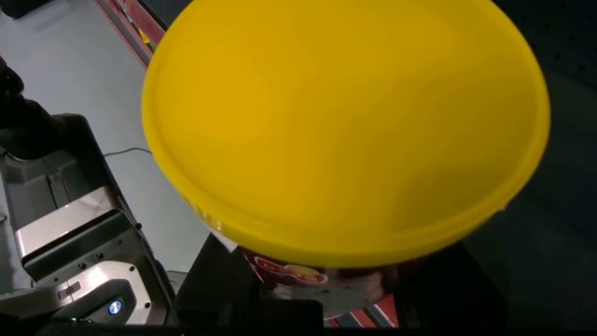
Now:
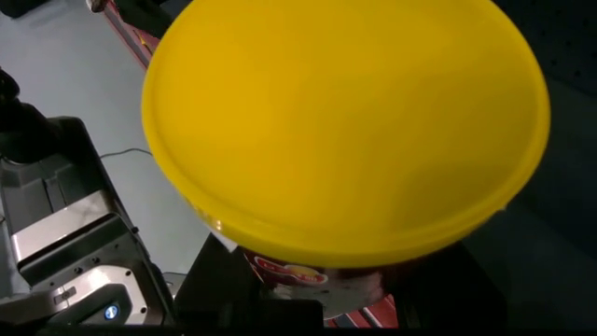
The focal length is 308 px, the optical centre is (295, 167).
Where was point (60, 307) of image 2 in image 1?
[64, 302]
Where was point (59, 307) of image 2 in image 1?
[63, 302]
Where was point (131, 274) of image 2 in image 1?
[134, 270]
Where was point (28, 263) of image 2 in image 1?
[32, 259]
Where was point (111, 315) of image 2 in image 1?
[115, 310]
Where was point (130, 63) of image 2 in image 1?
[131, 62]
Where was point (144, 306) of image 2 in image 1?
[148, 301]
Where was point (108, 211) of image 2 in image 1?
[112, 207]
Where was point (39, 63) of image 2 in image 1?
[41, 63]
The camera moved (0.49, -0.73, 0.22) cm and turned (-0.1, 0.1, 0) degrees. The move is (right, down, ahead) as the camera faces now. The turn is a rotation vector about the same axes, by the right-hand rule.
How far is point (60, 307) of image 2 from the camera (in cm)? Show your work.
Match in image 1: (64, 302)
Lens distortion: small
Corrected for the turn = (64, 302) rotated by (0.1, -0.1, 0) degrees = (63, 302)
Disparity in y = 302 - 307 = -5 px, too small to triangulate
Depth ≈ 40.4 cm
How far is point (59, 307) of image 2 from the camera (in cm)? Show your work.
Match in image 1: (63, 302)
Lens distortion: small
Corrected for the turn = (63, 302) rotated by (0.1, -0.1, 0) degrees = (62, 302)
Disparity in y = 302 - 307 = -5 px, too small to triangulate
Depth ≈ 40.4 cm
